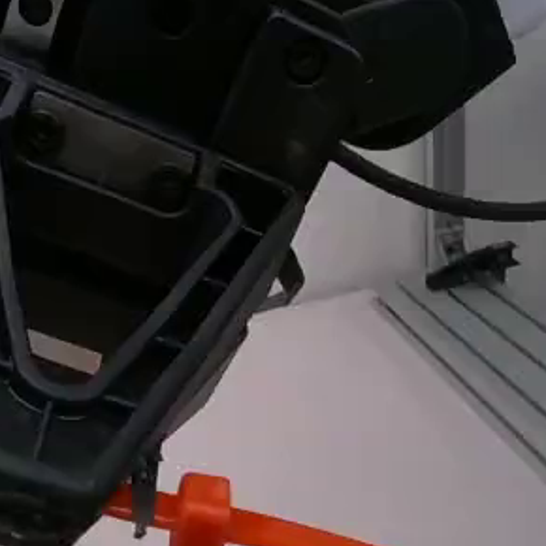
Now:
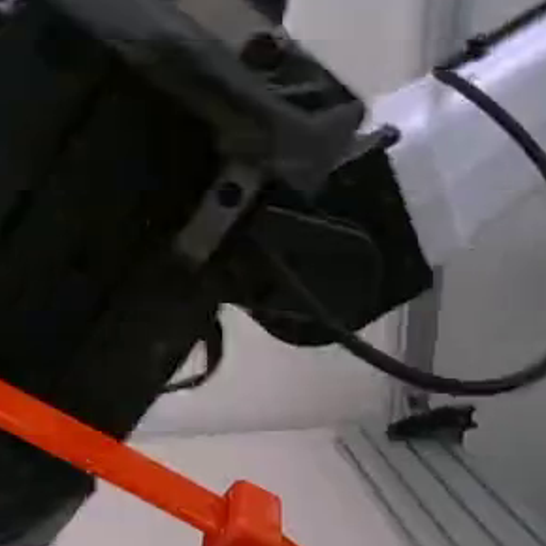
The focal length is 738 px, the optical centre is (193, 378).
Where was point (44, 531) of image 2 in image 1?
moved
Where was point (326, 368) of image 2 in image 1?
[350, 230]
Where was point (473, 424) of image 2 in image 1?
[514, 262]
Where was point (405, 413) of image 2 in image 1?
[442, 261]
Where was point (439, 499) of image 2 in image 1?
[489, 342]
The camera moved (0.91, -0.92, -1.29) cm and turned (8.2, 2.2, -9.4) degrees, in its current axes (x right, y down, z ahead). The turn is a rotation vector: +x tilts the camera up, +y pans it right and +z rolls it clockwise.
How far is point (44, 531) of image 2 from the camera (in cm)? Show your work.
In image 1: it moved, so can't triangulate
Depth by eye ~ 14.5 cm
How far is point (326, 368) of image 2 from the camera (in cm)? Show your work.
In image 1: (350, 230)
Lens distortion: small
Corrected for the turn = (350, 230) rotated by (-8.2, -2.2, 9.4) degrees = (331, 362)
Disparity in y = 362 - 368 = -6 px, too small to triangulate
Depth by eye ~ 96.4 cm
